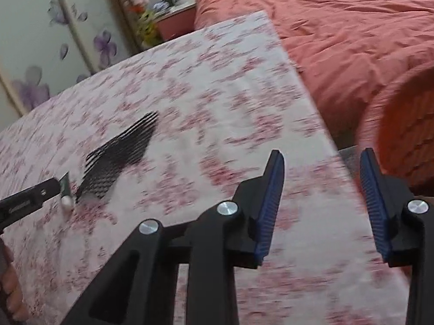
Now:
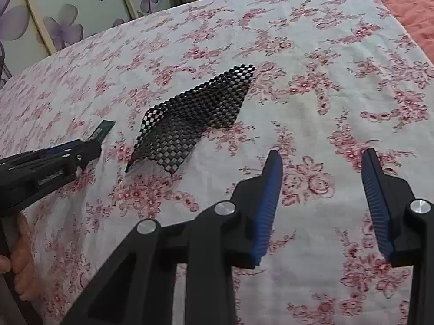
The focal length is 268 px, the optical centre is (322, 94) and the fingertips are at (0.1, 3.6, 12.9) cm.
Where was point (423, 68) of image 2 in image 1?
[290, 91]
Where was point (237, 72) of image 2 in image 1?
[146, 118]
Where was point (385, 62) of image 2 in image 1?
[257, 92]
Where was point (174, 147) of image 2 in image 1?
[105, 180]
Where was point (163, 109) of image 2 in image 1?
[98, 154]
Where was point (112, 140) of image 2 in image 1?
[67, 182]
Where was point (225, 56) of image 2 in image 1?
[143, 105]
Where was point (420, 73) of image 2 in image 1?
[286, 96]
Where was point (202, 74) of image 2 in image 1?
[126, 123]
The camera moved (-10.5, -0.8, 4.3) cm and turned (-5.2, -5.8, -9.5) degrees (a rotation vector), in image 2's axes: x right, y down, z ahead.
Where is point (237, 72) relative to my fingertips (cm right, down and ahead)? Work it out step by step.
In image 1: (146, 118)
Lens distortion: too large to triangulate
Depth by eye ≈ 26.2 cm
Right of the camera ≈ -8.6 cm
Down from the camera ≈ -2.3 cm
Offset = (right, down, depth) - fingertips = (-8.6, -2.3, 26.2) - (0.1, 3.6, 12.9) = (-8.7, -5.9, 13.3) cm
Between the fingers? no
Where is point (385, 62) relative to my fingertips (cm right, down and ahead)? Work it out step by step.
In image 1: (257, 92)
Lens distortion: small
Without the rotation = (257, 92) rotated by (5.2, 5.8, 9.5) degrees = (288, 60)
Parallax in x = 288 - 385 = -97 px
Pixels from centre = 288 - 322 = -34 px
Depth = (focal length · move right - pixels from centre · move ahead) / parallax = (268 · (-10.5) - (-34) · 4.3) / (-97) = (-2814 - (-146.2)) / (-97) = -2667.8 / (-97) = 27.5 cm
Right of the camera ≈ 6.6 cm
Down from the camera ≈ -3.3 cm
Offset = (right, down, depth) - fingertips = (6.6, -3.3, 27.5) - (0.1, 3.6, 12.9) = (6.5, -6.9, 14.6) cm
Between the fingers? no
